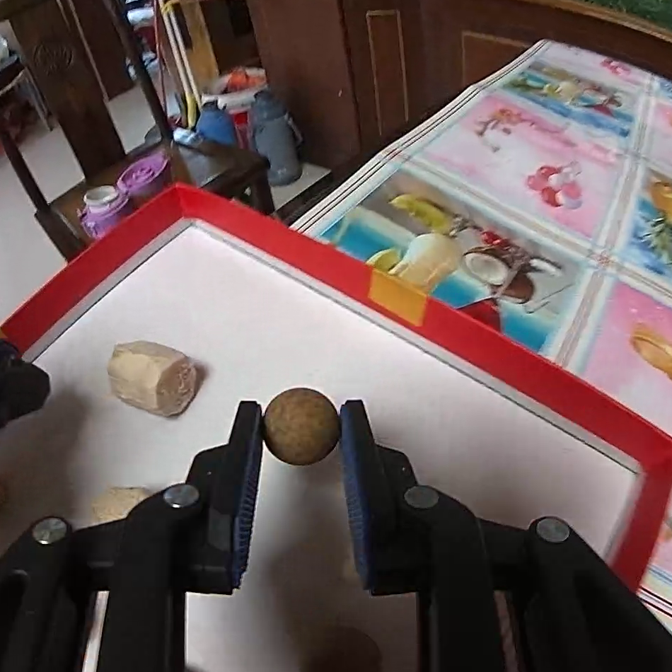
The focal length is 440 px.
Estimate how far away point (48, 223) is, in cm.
83.9
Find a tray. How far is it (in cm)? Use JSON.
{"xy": [514, 360], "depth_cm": 13.7}
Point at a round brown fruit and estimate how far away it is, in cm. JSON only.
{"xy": [302, 425], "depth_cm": 11.0}
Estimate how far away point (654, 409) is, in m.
0.136
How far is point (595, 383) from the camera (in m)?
0.152
